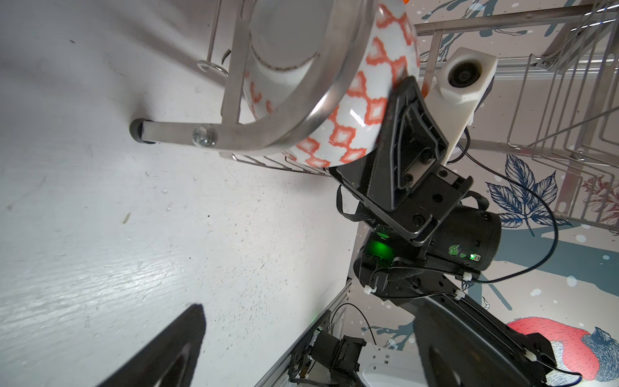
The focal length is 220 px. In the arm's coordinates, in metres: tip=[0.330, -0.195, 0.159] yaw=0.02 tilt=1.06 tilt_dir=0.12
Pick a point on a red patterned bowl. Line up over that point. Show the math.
Red patterned bowl: pixel (351, 127)
Where the gripper would land: (133, 224)
Error right in the picture ≈ 0.051 m
Error up in the picture ≈ 0.068 m
Picture right, in the arm's axes = (cos(yaw), sin(yaw)) = (cos(0.02), sin(0.02)) = (1.000, 0.020)
Picture up, in the arm's axes = (-sin(yaw), cos(yaw)) = (-0.020, 1.000)
Move = error right × picture right + error up × picture up = 0.051 × (1.000, 0.020) + 0.068 × (-0.020, 1.000) = (0.050, 0.069) m
Goal = tip + move = (0.330, -0.195) + (0.050, 0.069) = (0.380, -0.126) m
Length of the move = √(0.050² + 0.069²) = 0.085 m
Lined up to begin with (within 0.02 m)? 0.085 ≥ 0.02, so no
